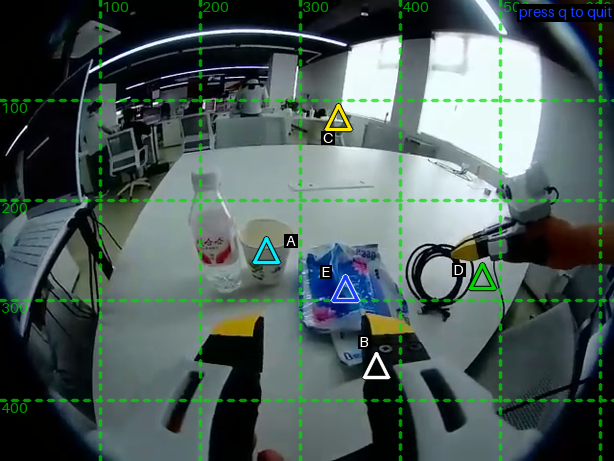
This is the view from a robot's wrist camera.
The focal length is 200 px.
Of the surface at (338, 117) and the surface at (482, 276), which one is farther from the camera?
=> surface at (338, 117)
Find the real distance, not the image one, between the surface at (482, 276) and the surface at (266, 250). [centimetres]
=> 46.9
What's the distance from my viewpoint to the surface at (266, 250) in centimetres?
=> 24.3
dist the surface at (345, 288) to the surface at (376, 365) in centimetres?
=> 18.1
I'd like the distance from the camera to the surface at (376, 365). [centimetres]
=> 6.7
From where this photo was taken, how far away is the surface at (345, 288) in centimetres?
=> 24.6
